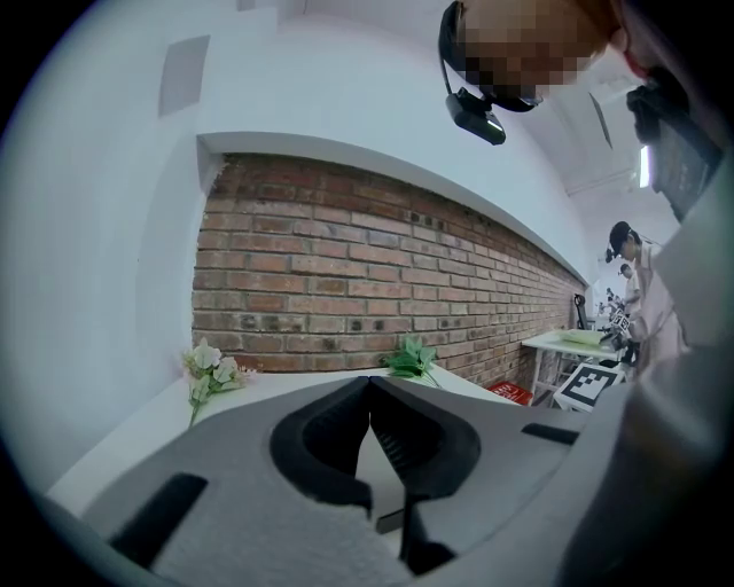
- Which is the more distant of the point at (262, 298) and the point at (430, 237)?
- The point at (430, 237).
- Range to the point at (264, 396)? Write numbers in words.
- Thirteen inches.
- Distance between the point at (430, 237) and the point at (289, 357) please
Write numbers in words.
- Twenty-six inches.
